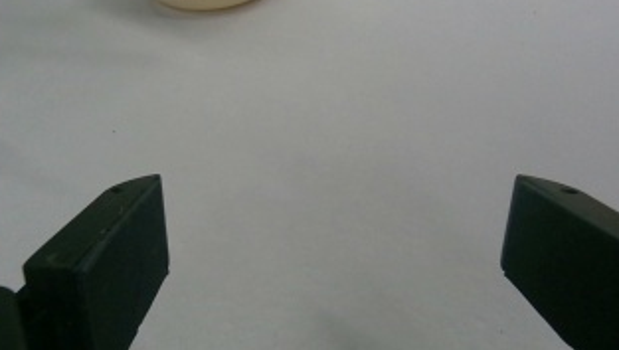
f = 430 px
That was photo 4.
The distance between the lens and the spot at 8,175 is 0.194 metres.
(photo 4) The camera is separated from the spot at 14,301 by 0.062 metres.
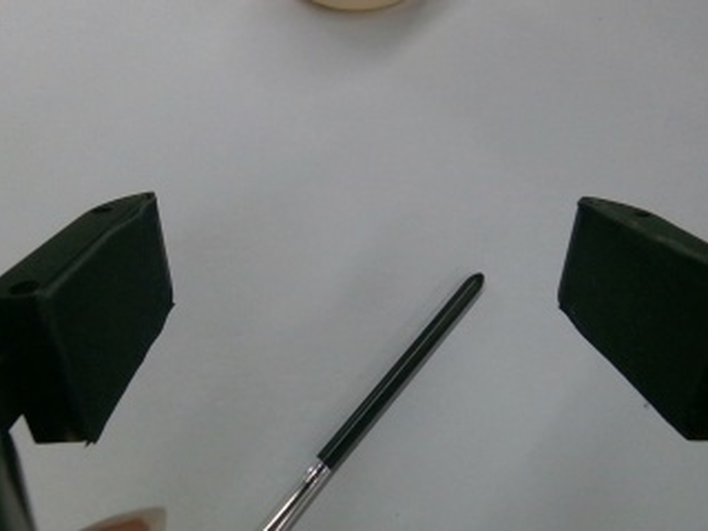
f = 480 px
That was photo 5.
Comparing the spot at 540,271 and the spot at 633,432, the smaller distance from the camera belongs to the spot at 633,432.
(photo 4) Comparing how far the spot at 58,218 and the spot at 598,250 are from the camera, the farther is the spot at 58,218.
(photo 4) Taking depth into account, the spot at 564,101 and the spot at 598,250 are 0.175 metres apart.
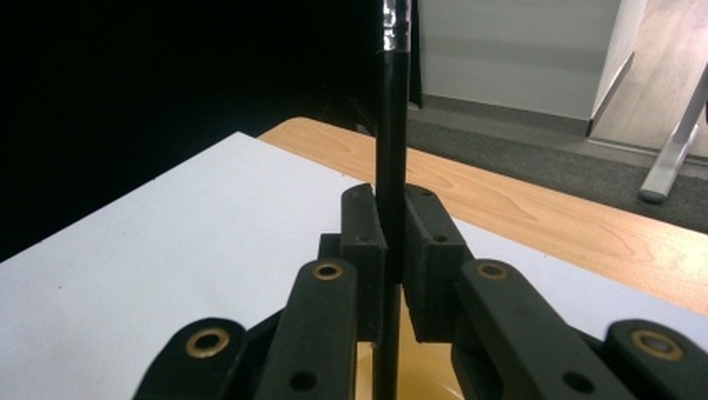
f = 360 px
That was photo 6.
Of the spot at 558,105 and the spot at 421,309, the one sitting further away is the spot at 558,105.
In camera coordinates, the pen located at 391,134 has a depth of 0.088 metres.
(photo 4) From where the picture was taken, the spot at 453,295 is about 0.158 metres away.
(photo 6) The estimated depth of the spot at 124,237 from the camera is 0.349 metres.
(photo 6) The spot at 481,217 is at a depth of 0.324 metres.
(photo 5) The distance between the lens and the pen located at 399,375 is 0.194 metres.
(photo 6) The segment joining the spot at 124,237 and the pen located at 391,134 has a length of 0.352 metres.
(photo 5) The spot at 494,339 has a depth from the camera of 0.202 metres.
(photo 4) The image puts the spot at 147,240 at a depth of 0.087 metres.
